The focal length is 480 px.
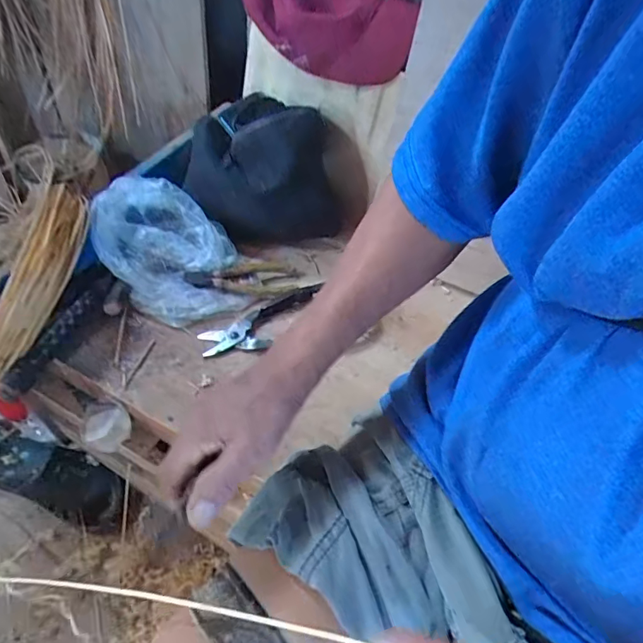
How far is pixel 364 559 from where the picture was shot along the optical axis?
0.334 m

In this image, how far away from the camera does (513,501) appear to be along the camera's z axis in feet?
0.930

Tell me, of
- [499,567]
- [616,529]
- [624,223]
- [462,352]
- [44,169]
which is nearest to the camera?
[624,223]

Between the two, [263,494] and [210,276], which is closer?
[263,494]

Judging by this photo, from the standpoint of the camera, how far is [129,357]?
0.592 meters

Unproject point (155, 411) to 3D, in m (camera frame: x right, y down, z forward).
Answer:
(-0.188, 0.102, 0.548)

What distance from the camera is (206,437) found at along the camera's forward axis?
1.043ft

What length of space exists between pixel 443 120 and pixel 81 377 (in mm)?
495

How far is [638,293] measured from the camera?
205 mm

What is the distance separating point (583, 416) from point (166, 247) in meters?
0.543

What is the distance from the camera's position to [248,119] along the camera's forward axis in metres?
0.646

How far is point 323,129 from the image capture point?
699 millimetres

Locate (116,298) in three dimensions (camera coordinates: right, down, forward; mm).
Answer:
(-261, -29, 616)

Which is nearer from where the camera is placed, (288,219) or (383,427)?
(383,427)

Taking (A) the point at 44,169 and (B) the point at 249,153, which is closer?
(B) the point at 249,153

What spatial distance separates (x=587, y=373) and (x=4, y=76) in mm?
1181

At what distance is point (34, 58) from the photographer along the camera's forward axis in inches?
37.17

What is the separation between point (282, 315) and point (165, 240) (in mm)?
187

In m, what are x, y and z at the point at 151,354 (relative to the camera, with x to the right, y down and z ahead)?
(-0.207, 0.040, 0.589)

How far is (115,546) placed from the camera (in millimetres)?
710

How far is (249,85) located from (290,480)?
601mm

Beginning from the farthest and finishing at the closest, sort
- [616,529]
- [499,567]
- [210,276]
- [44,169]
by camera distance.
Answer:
[44,169] > [210,276] > [499,567] > [616,529]

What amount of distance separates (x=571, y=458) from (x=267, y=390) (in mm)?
182
